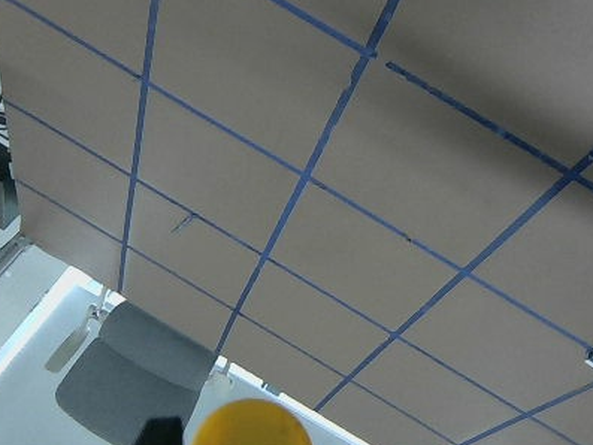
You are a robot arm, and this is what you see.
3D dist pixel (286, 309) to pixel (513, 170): 0.58 metres
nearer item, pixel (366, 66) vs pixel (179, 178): pixel (366, 66)
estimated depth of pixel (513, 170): 0.71 metres
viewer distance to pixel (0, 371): 2.44 metres
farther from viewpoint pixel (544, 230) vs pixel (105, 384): pixel (105, 384)
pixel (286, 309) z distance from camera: 1.19 metres
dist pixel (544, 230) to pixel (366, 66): 0.27 metres
